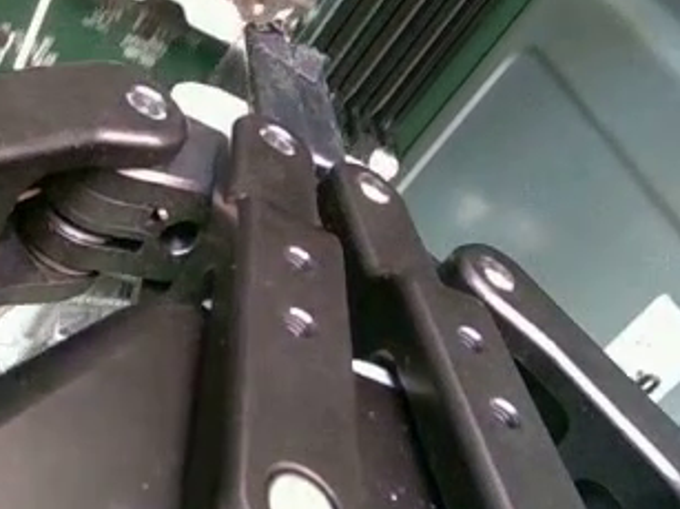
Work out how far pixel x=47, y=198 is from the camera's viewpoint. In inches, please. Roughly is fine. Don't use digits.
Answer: Four inches
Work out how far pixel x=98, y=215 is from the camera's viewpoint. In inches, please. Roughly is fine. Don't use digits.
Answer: Four inches
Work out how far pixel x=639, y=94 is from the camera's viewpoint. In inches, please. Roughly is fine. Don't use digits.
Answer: Eight inches
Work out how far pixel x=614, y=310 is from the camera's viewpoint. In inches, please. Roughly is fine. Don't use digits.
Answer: Eight inches
